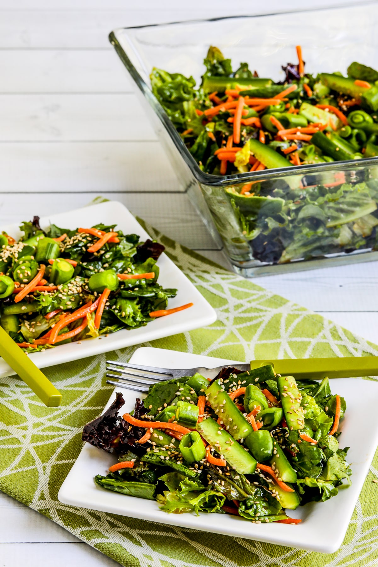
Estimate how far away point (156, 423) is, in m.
1.111
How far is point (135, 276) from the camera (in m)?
1.260
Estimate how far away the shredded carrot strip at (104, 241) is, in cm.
127.5
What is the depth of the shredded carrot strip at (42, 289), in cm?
123.0
